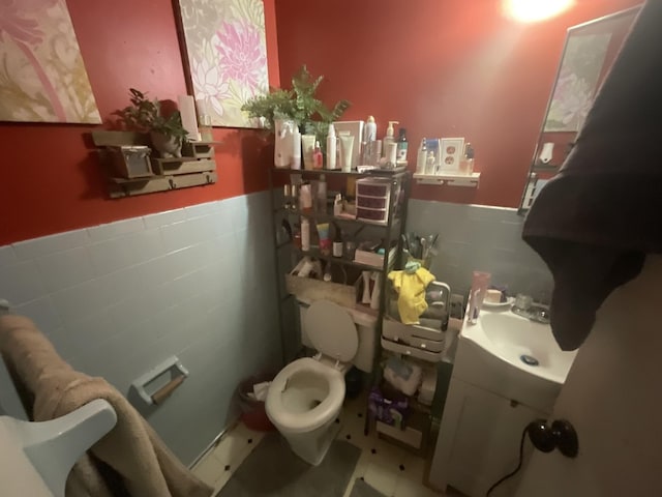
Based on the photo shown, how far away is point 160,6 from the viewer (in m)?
0.96

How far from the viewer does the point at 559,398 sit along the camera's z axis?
619 millimetres

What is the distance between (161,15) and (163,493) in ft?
4.49

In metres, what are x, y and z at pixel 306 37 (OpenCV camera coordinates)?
(-0.12, -1.05, 1.38)

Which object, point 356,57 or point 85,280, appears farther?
point 356,57

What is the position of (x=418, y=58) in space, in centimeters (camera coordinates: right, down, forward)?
(38, -82, 120)

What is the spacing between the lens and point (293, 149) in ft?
4.29

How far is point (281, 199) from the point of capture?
1.62 m

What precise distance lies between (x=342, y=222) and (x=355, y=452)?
125 centimetres

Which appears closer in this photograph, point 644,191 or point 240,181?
point 644,191

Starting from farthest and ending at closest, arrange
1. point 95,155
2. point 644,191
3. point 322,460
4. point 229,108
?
point 322,460
point 229,108
point 95,155
point 644,191

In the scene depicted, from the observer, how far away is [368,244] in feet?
4.57

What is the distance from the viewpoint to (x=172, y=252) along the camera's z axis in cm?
114

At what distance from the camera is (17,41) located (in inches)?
27.3

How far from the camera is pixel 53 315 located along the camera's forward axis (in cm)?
85

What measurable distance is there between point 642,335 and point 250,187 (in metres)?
1.44

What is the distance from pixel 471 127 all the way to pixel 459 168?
170mm

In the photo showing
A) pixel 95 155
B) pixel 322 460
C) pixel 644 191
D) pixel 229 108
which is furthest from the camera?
pixel 322 460

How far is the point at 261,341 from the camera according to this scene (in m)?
1.72

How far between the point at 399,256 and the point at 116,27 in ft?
4.54

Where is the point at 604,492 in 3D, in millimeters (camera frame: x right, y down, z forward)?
(436, 388, 442)

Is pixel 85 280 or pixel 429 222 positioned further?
pixel 429 222

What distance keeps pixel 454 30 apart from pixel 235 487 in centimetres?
227
